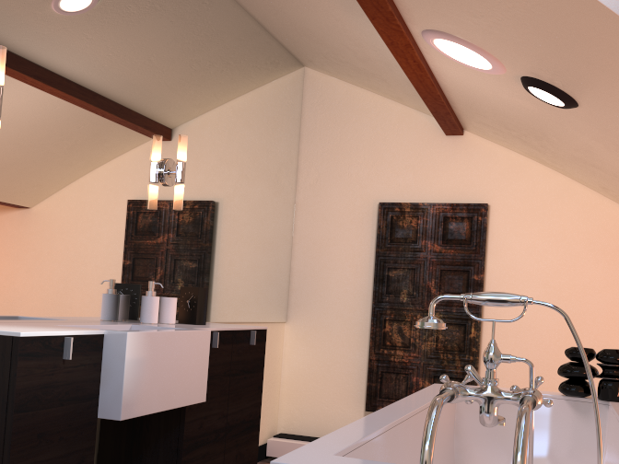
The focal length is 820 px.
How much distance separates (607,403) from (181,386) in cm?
169

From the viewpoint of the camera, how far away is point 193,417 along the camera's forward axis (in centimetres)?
308

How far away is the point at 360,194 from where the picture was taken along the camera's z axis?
17.0ft

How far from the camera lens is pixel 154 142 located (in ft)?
11.4

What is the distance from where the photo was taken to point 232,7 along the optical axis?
4.25 meters

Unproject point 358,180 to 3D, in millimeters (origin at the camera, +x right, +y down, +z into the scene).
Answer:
(306, -318, 5184)

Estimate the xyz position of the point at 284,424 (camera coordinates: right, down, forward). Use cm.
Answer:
(-16, 123, 516)

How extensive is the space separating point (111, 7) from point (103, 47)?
0.17 meters

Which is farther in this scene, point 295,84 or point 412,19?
point 295,84

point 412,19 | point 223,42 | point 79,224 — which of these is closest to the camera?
point 79,224

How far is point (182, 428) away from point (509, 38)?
5.88 feet

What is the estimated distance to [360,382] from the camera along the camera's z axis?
16.5 feet

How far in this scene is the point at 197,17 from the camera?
3.86 meters

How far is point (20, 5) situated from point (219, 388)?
1.63 meters

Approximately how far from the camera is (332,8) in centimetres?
359

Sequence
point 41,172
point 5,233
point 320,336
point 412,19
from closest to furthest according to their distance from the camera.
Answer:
point 5,233 → point 41,172 → point 412,19 → point 320,336

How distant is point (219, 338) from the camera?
328 cm

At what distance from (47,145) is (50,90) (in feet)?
0.61

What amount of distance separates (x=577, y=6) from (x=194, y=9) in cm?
208

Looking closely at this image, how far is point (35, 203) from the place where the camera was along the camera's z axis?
2.68 meters

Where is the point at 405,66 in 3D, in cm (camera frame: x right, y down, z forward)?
(42, -73, 369)

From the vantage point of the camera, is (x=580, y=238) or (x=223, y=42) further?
(x=580, y=238)

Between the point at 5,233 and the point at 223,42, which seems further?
the point at 223,42
